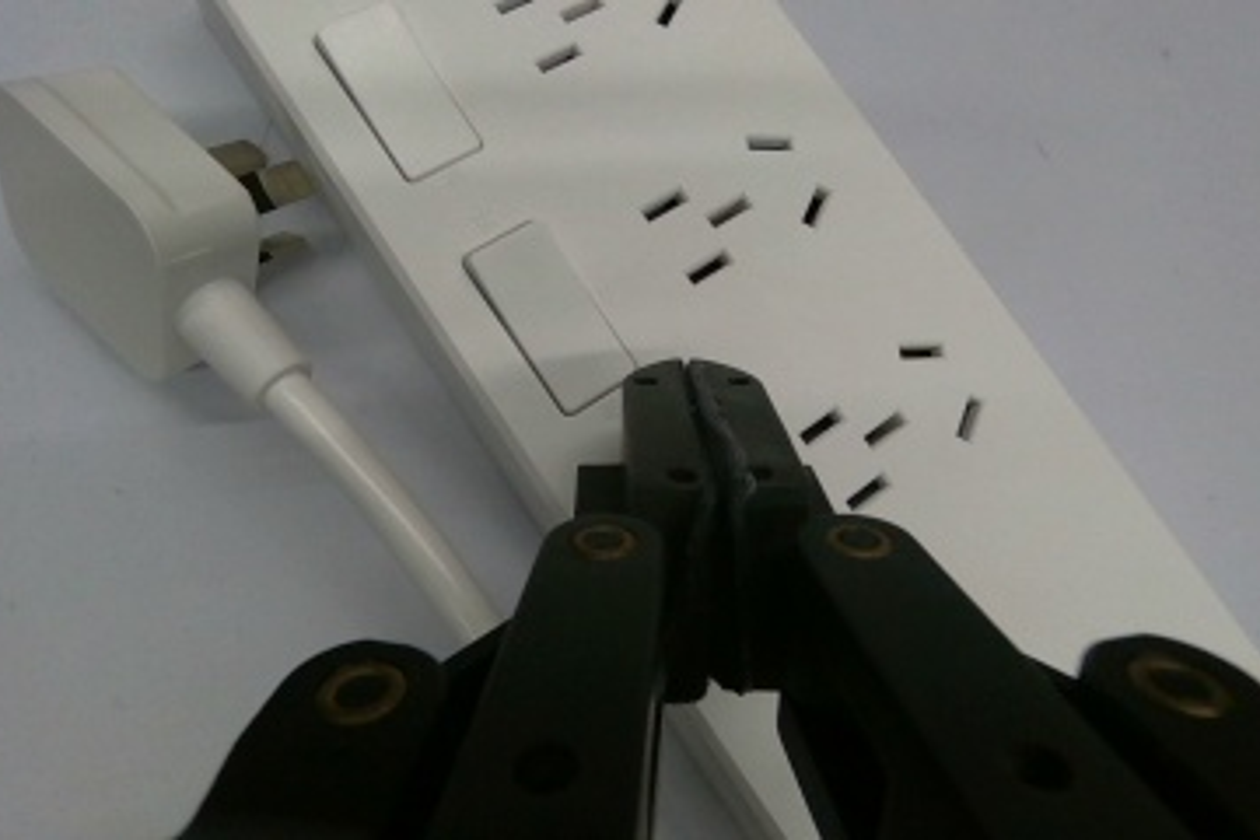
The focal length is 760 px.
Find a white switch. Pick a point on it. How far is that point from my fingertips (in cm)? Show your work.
Where the fingertips would meet: at (698, 470), depth ≈ 11.4 cm
White switch: at (369, 43), depth ≈ 12.2 cm
Ahead = object depth - fingertip depth = 12.2 - 11.4 = 0.8 cm
Right of the fingertips ≈ -5.2 cm
Down from the fingertips ≈ -6.8 cm
Total distance = sqrt(ahead^2 + right^2 + down^2) = sqrt(0.8^2 + (-5.2)^2 + (-6.8)^2) = 8.6 cm
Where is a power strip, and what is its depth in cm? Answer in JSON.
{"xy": [621, 190], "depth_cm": 12.5}
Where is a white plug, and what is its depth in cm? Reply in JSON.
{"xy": [131, 208], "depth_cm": 9.6}
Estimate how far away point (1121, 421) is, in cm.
16.2
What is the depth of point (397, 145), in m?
0.119
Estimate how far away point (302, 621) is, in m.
0.124
